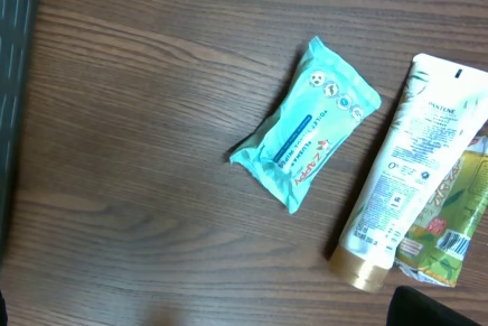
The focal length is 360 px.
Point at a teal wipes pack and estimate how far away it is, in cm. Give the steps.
Location: (331, 99)
Edge pixels: (259, 181), (351, 66)
Size in pixels = sqrt((351 - 259)^2 + (181 - 66)^2) = 147 px
True size ≈ 12.4 cm
Distance = focal length * true size / size in pixels = 360 * 12.4 / 147 = 30.4 cm
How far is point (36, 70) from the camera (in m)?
0.33
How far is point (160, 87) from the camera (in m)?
0.33
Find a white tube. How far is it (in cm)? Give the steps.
Location: (453, 93)
Edge pixels: (332, 270), (467, 66)
Size in pixels = sqrt((467 - 332)^2 + (270 - 66)^2) = 245 px
True size ≈ 21.1 cm
Distance = focal length * true size / size in pixels = 360 * 21.1 / 245 = 31.0 cm
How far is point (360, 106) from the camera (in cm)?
30.9
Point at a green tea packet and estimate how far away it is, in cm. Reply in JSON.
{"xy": [433, 245], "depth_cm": 30.3}
